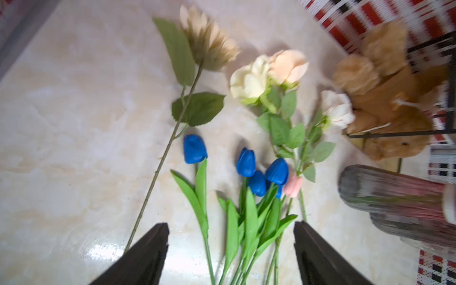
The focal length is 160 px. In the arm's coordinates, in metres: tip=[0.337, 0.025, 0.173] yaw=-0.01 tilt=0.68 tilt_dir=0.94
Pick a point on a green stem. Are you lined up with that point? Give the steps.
Green stem: at (160, 164)
Going straight down, the gripper lands at: (185, 183)
Offset right in the image ≈ -0.034 m
Offset up in the image ≈ 0.028 m
Image right, in the arm's axes = (cos(yaw), sin(yaw)) = (cos(-0.01), sin(-0.01)) = (1.000, -0.010)
Image up, in the arm's axes = (-sin(yaw), cos(yaw)) = (0.010, 1.000)
Move = offset right × image right + offset up × image up = -0.034 × (1.000, -0.010) + 0.028 × (0.010, 1.000) = (-0.034, 0.028) m
Target = tip + move = (0.337, 0.025) + (-0.034, 0.028) = (0.303, 0.053) m
Length of the move = √((-0.034)² + 0.028²) = 0.044 m
Lined up (within 0.02 m)? 0.044 ≥ 0.02, so no
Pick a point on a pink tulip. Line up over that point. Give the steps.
Pink tulip: at (292, 188)
Going straight down, the gripper lands at: (185, 183)
Offset right in the image ≈ 0.190 m
Offset up in the image ≈ -0.019 m
Image right, in the arm's axes = (cos(yaw), sin(yaw)) = (cos(-0.01), sin(-0.01)) = (1.000, -0.010)
Image up, in the arm's axes = (-sin(yaw), cos(yaw)) = (0.010, 1.000)
Move = offset right × image right + offset up × image up = 0.190 × (1.000, -0.010) + (-0.019) × (0.010, 1.000) = (0.190, -0.021) m
Target = tip + move = (0.337, 0.025) + (0.190, -0.021) = (0.527, 0.004) m
Length of the move = √(0.190² + (-0.021)²) = 0.191 m
Lined up before the move (within 0.02 m)? 0.191 ≥ 0.02, so no
